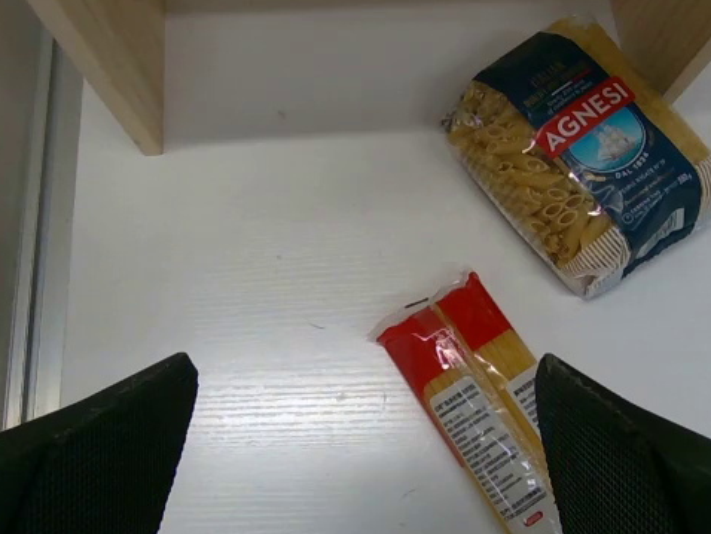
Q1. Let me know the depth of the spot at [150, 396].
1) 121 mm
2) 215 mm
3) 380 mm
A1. 1

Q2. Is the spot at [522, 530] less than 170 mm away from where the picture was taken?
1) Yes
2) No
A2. 2

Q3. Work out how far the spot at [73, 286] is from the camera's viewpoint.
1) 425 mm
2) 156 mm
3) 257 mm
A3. 1

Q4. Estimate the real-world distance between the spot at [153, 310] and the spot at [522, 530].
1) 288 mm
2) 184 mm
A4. 1

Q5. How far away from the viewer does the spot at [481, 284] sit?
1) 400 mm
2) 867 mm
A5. 1

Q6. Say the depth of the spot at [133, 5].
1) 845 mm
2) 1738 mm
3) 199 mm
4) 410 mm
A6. 4

